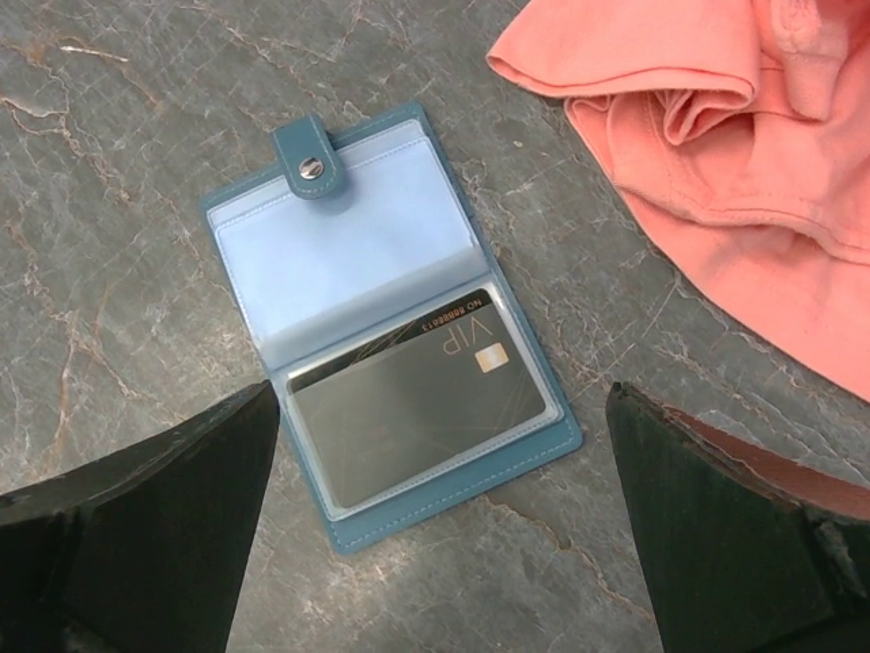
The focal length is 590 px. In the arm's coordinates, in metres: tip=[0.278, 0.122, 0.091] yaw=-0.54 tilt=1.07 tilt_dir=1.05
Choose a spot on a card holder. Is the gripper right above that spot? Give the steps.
Card holder: pixel (427, 414)
Going straight down, the gripper lands at: (449, 408)
Offset right in the picture ≈ -0.009 m
Offset up in the picture ≈ -0.003 m
Picture right, in the arm's axes = (cos(yaw), sin(yaw)) = (cos(-0.54), sin(-0.54)) = (0.858, -0.514)
Picture up, in the arm's axes = (-sin(yaw), cos(yaw)) = (0.514, 0.858)
Move = offset right × picture right + offset up × picture up = -0.009 × (0.858, -0.514) + (-0.003) × (0.514, 0.858) = (-0.009, 0.002) m
Goal = tip + move = (0.278, 0.122) + (-0.009, 0.002) = (0.269, 0.124) m
Length of the move = √((-0.009)² + 0.002²) = 0.009 m
Lined up (within 0.02 m)? 0.009 < 0.02, so yes
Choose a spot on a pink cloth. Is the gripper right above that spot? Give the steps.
Pink cloth: pixel (799, 128)
Going straight down, the gripper lands at: (449, 408)
Offset right in the picture ≈ 0.125 m
Offset up in the picture ≈ 0.096 m
Picture right, in the arm's axes = (cos(yaw), sin(yaw)) = (cos(-0.54), sin(-0.54)) = (0.858, -0.514)
Picture up, in the arm's axes = (-sin(yaw), cos(yaw)) = (0.514, 0.858)
Move = offset right × picture right + offset up × picture up = 0.125 × (0.858, -0.514) + 0.096 × (0.514, 0.858) = (0.157, 0.018) m
Goal = tip + move = (0.278, 0.122) + (0.157, 0.018) = (0.435, 0.140) m
Length of the move = √(0.157² + 0.018²) = 0.158 m
Lined up (within 0.02 m)? 0.158 ≥ 0.02, so no
